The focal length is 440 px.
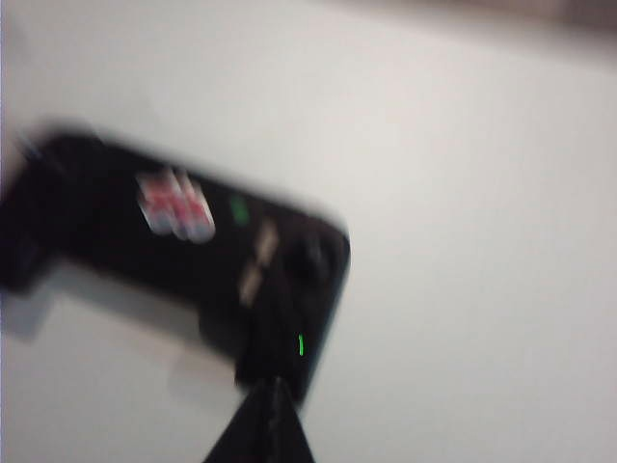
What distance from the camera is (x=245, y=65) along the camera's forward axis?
0.32 metres

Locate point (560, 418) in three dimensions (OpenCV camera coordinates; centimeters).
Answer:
(14.3, 10.9, 25.6)

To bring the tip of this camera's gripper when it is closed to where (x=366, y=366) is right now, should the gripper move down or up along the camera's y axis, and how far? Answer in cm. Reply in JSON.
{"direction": "down", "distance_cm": 4.6}

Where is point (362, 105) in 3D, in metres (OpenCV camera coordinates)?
(0.034, -0.087, 0.307)

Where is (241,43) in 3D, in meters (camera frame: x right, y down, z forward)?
(-0.053, -0.136, 0.322)

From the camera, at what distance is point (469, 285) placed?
0.28 m

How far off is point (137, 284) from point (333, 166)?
145 mm

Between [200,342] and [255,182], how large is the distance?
11.0 cm

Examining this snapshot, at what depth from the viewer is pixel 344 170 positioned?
29.8cm

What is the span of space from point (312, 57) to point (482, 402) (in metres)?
0.25

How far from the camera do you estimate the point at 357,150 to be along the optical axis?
30.0 centimetres

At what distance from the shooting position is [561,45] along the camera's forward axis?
31.0 centimetres

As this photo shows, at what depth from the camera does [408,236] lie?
0.937 feet

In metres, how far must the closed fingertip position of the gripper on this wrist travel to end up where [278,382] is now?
0.14

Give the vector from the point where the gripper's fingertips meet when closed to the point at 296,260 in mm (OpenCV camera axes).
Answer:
(-1, -20, 149)

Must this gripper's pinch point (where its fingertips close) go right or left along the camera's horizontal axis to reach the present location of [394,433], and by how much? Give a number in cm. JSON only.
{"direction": "right", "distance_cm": 5.6}

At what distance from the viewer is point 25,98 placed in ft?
1.05

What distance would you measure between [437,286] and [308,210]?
0.10m

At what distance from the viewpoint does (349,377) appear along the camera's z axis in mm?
266

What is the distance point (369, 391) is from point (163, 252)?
148 mm

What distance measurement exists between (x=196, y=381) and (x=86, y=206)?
126 mm

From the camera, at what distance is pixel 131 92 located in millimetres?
318
